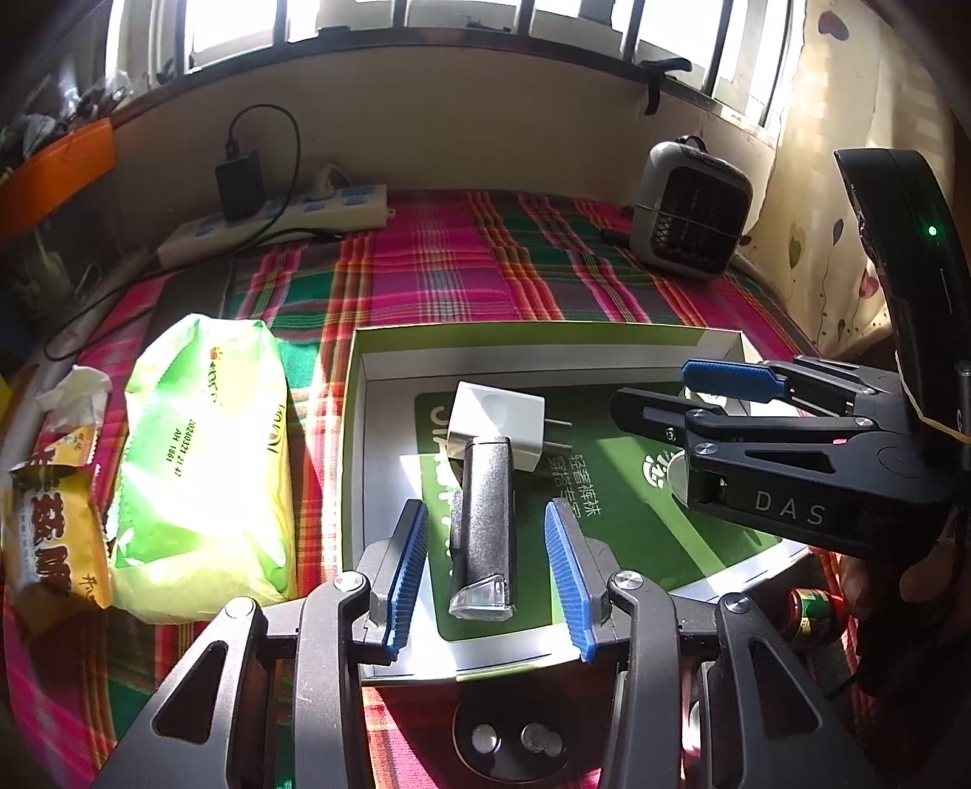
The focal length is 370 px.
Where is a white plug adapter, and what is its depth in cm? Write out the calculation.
Pixel: (493, 428)
Endpoints: (450, 419), (543, 434)
Size in the image = √((543 − 450)² + (434 − 419)²) = 94 px
True size ≈ 4.0 cm
Depth = focal length × true size / size in the image = 370 × 4.0 / 94 = 15.7 cm
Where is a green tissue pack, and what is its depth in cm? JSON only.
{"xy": [200, 450], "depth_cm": 11.1}
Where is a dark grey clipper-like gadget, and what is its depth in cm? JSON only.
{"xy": [483, 521], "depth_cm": 12.2}
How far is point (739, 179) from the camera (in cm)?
24.0
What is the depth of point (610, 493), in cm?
16.3
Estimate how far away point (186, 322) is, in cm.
14.6
